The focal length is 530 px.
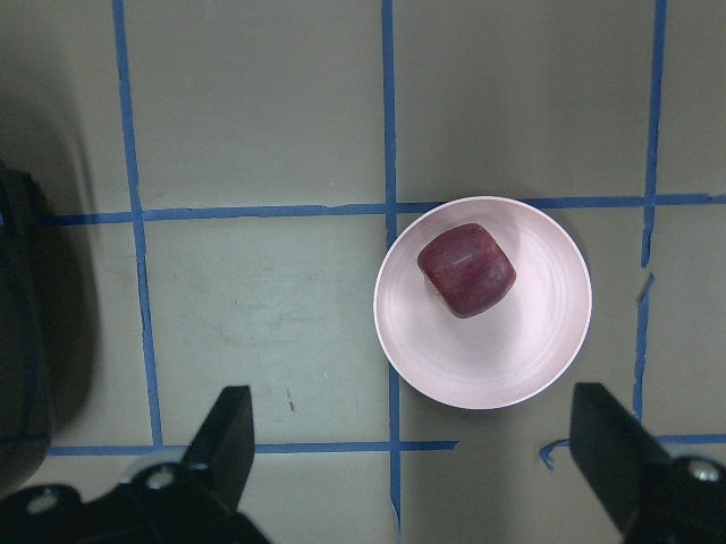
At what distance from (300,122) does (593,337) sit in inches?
13.45

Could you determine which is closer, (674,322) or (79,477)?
(674,322)

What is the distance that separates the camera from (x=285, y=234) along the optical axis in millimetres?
497

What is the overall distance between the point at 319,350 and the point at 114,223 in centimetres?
22.7

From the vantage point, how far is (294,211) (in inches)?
19.41

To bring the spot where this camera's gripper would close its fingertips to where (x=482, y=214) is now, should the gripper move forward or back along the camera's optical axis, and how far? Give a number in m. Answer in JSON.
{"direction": "forward", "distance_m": 0.319}

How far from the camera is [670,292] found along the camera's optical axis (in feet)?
1.64

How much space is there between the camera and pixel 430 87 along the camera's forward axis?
0.47 metres

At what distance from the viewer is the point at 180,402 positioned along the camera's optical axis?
0.52 metres

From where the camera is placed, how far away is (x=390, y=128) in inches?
18.92

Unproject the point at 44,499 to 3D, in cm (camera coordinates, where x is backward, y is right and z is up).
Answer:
(-9.2, -5.7, -4.0)

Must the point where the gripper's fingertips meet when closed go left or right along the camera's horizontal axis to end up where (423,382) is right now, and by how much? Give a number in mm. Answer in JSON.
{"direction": "right", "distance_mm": 37}

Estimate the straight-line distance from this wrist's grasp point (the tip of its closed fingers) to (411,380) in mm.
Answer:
337

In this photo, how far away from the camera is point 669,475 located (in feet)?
0.33

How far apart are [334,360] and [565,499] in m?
0.27

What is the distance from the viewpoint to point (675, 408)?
1.700ft

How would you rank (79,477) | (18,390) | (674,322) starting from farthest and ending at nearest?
(79,477)
(674,322)
(18,390)

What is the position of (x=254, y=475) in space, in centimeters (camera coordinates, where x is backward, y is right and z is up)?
(-53.5, -11.9, -20.8)

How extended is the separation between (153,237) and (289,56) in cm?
20.9

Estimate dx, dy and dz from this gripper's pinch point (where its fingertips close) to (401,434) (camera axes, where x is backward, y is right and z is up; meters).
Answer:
(-0.367, 0.017, -0.125)

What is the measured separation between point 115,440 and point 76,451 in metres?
0.04

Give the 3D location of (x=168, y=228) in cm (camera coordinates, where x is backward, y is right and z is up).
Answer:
(-49.7, -19.1, 3.9)

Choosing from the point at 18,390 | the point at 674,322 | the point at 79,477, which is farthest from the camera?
the point at 79,477

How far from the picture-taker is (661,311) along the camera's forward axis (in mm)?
503

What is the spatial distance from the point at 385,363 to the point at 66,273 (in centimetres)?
31.6

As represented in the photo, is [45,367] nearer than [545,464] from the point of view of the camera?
Yes

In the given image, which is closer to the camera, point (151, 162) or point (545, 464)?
point (151, 162)
